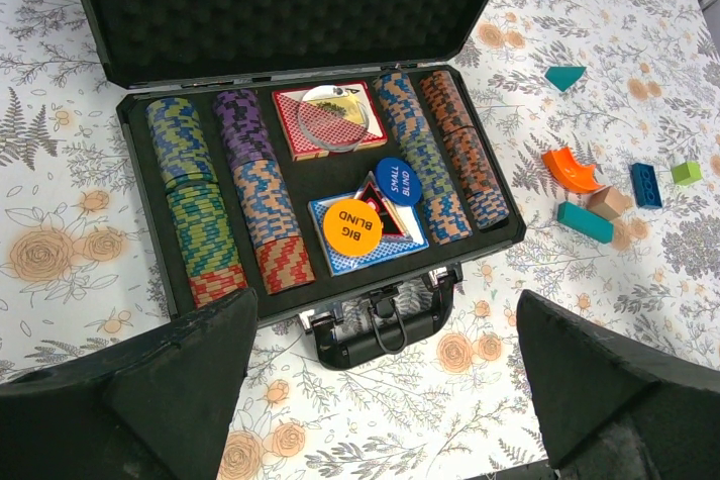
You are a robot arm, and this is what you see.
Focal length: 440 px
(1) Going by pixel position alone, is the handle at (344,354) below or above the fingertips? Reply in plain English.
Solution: In the photo, the handle at (344,354) is below the fingertips.
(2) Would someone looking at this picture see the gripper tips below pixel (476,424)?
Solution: No.
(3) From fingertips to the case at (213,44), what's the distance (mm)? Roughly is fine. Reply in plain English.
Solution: 313 mm in a straight line.
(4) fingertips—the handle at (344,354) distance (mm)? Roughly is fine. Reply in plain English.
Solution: Close to 238 mm.
